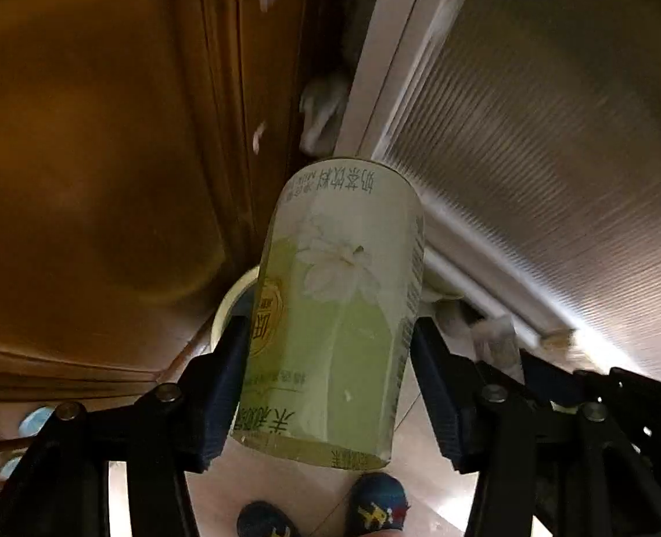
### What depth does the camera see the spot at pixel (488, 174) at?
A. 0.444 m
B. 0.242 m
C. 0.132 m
B.

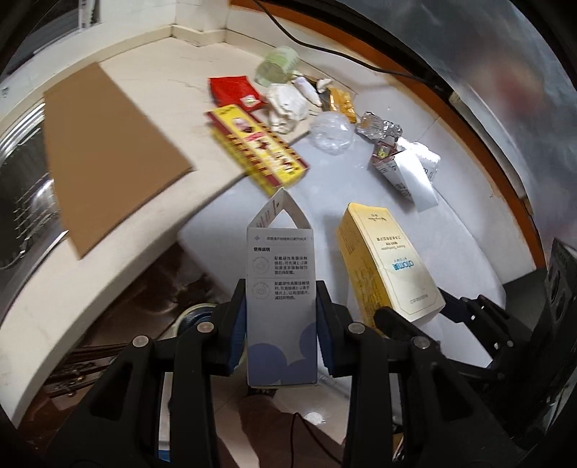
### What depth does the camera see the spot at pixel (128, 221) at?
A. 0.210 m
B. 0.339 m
A.

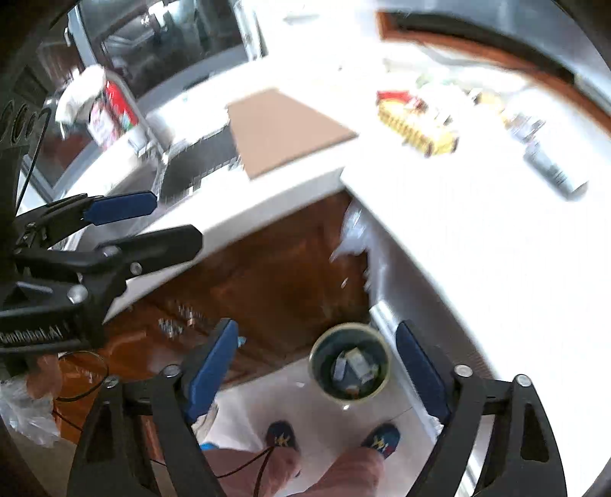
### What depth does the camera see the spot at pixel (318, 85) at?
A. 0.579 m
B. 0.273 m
A.

